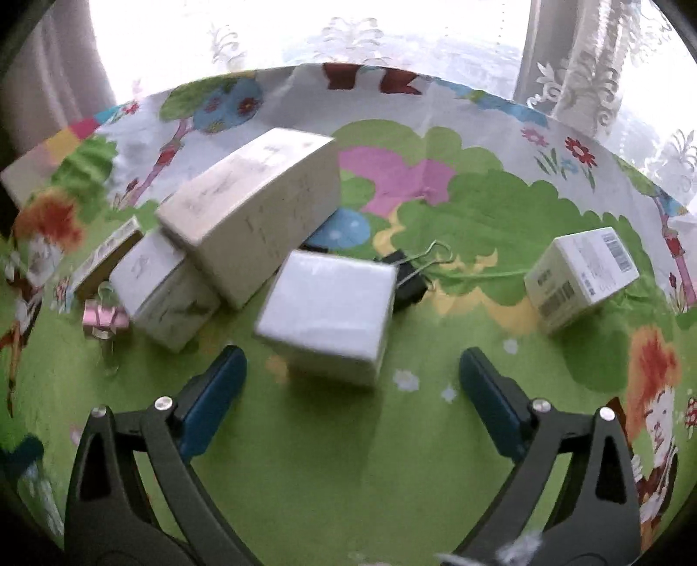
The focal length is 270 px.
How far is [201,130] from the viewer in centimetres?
24.3

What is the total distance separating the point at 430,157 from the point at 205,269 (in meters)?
0.171

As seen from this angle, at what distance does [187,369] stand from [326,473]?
0.082 meters

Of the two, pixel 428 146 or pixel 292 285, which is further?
pixel 428 146

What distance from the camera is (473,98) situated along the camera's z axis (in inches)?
7.86

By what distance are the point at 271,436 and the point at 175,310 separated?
0.070 m

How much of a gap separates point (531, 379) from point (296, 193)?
150mm

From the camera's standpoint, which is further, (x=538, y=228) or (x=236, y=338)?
(x=538, y=228)

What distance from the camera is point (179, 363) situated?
0.364 ft

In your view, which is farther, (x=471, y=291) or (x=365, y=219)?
(x=365, y=219)

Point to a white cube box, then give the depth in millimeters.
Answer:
(327, 314), 79 millimeters

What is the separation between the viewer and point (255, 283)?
0.436 feet

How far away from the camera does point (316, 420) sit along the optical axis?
9.8 centimetres

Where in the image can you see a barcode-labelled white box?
(584,279)

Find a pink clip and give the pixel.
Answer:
(107, 320)

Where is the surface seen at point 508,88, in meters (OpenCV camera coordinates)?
(0.180, -0.213, 0.213)

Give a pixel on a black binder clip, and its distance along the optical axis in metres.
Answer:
[405, 279], 0.118 metres

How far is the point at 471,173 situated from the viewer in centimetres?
17.6

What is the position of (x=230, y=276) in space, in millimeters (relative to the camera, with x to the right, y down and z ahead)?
(-55, 1, 115)

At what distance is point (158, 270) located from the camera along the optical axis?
94 mm

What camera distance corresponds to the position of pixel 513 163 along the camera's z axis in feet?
0.576

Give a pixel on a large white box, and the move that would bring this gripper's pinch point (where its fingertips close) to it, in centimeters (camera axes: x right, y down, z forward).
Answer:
(257, 209), offset (-4.3, -6.5, -1.7)
